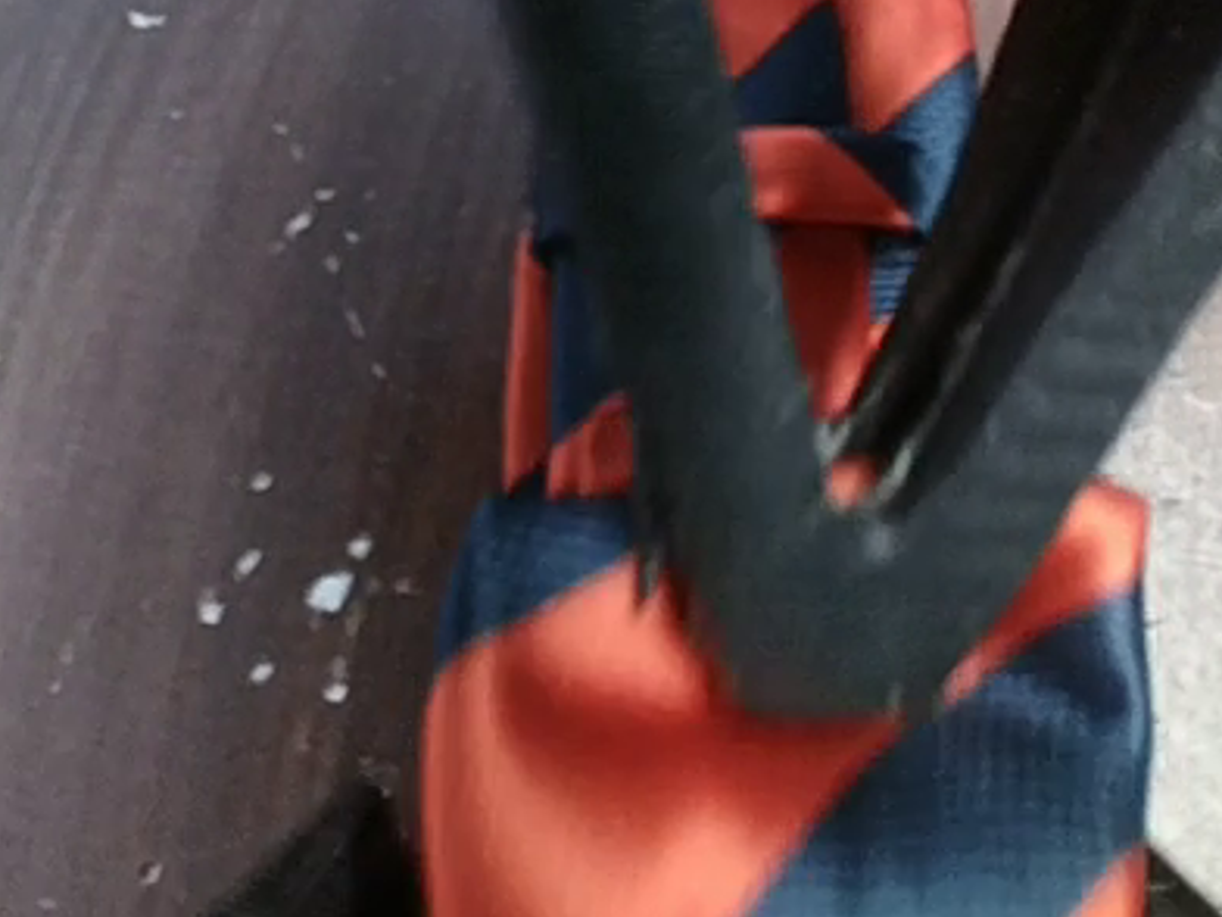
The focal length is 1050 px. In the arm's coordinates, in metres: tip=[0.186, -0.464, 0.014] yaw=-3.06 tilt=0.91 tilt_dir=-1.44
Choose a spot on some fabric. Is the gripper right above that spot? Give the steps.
Fabric: pixel (643, 849)
Spot straight below the gripper: (720, 851)
Gap right in the picture: about -0.002 m
Gap up in the picture: about 0.000 m
Picture right, in the arm's axes = (cos(yaw), sin(yaw)) = (cos(-3.06), sin(-3.06)) = (-0.997, -0.082)
Picture up, in the arm's axes = (-sin(yaw), cos(yaw)) = (0.082, -0.997)
Move = gap right * picture right + gap up * picture up = -0.002 * (-0.997, -0.082) + 0.000 * (0.082, -0.997) = (0.002, 0.000) m
Goal = tip + move = (0.186, -0.464) + (0.002, 0.000) = (0.188, -0.464) m
Length of the move = sqrt(0.002^2 + 0.000^2) = 0.002 m
Lined up (within 0.02 m)? 0.002 < 0.02, so yes
